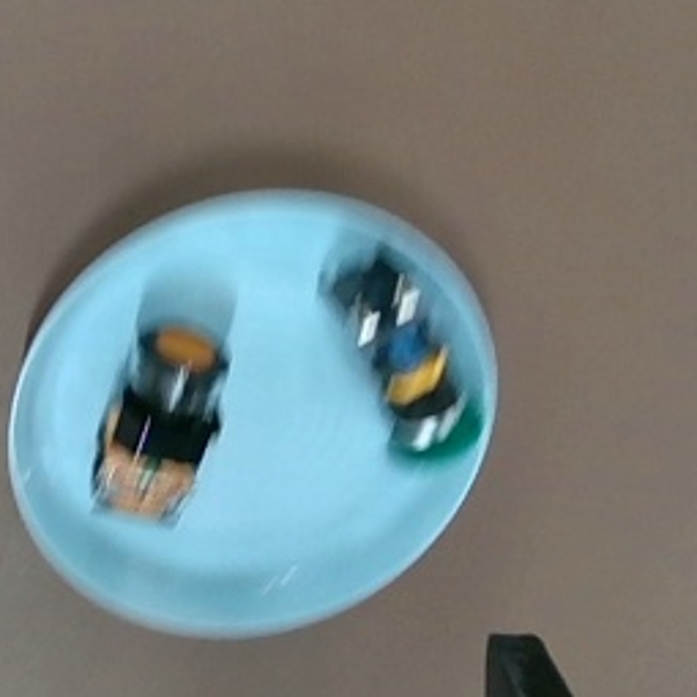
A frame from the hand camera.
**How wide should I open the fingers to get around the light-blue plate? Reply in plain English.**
Around 17.9 cm, I'd say.

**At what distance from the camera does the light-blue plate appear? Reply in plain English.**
Roughly 43.2 cm.

